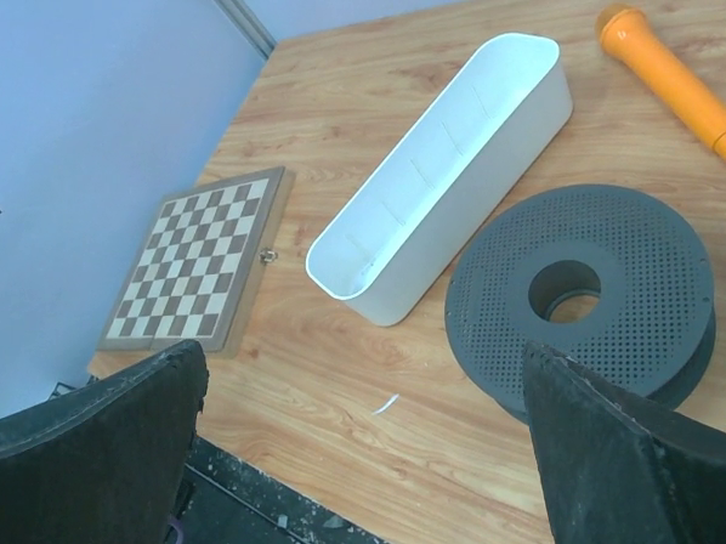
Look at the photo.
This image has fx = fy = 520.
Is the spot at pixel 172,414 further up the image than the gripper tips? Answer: no
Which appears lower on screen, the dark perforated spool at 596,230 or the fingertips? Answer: the fingertips
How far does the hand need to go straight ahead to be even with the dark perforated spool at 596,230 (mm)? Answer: approx. 216 mm
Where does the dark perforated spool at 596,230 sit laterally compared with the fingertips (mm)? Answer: 177 mm right
